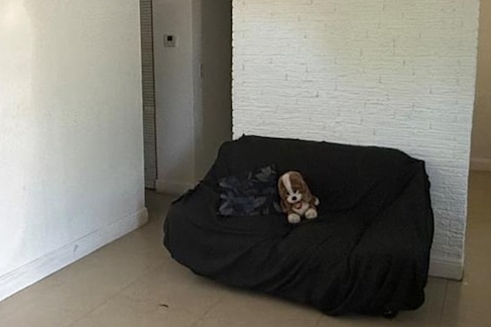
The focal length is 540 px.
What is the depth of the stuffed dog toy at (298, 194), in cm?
331.1
